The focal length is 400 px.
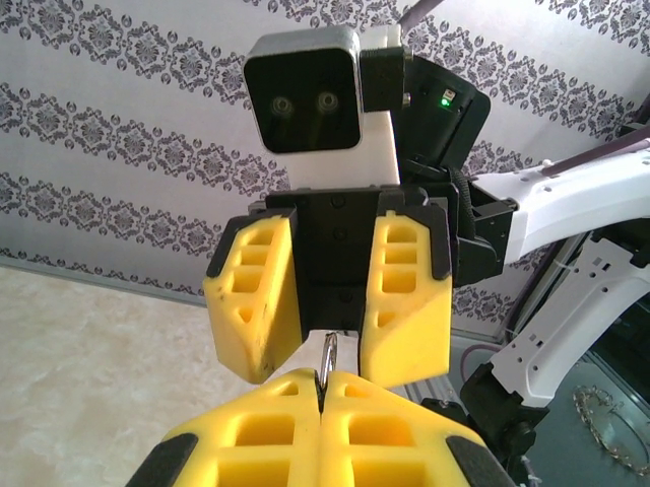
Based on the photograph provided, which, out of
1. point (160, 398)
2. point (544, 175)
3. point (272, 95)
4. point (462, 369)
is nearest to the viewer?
point (272, 95)

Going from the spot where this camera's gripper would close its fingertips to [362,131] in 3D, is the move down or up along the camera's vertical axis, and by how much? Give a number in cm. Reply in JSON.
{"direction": "up", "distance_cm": 8.1}

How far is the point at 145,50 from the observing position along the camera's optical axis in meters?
0.543

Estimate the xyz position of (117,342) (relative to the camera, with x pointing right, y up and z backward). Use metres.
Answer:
(-0.264, -0.126, -0.522)

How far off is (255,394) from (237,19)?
1.897 ft

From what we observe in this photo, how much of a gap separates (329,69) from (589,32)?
0.662m

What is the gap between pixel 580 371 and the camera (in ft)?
2.742

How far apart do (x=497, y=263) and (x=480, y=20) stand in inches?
18.01

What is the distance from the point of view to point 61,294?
56.3cm

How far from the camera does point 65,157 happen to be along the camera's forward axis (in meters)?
0.598

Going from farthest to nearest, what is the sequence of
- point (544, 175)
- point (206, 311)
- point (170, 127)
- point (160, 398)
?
point (206, 311) > point (170, 127) > point (160, 398) > point (544, 175)

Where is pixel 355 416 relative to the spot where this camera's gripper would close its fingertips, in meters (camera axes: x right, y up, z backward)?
(0.006, 0.004, 0.022)

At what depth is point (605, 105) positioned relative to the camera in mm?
653

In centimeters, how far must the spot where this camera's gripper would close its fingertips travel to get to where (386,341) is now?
2.4

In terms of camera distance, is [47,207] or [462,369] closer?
[47,207]

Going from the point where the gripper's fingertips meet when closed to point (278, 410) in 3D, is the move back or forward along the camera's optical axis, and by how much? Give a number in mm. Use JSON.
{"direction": "back", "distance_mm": 21}

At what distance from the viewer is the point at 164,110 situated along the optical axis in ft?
1.908

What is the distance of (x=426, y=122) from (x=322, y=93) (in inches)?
3.78

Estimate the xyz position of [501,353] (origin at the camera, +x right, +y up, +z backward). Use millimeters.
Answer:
(220, -128, -478)

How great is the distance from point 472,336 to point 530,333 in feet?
1.304

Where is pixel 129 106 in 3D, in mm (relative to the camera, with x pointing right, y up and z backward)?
(-273, 204, -574)

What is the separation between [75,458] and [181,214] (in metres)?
0.379

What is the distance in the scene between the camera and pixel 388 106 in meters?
0.155

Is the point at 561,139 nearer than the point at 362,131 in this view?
No

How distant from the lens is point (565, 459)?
59.6cm

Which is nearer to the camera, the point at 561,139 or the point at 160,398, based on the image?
the point at 160,398

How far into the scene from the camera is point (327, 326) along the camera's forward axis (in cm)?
19.4
